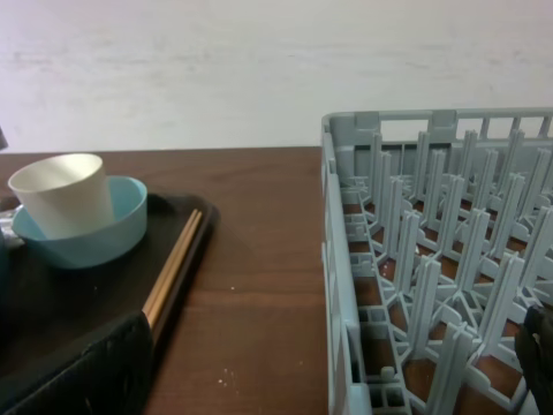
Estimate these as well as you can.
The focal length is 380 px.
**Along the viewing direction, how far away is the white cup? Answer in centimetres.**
32.3

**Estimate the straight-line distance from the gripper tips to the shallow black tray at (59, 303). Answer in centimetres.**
32.8

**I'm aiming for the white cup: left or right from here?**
left

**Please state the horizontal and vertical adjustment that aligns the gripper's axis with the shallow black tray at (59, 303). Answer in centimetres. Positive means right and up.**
[-23.4, -13.9]

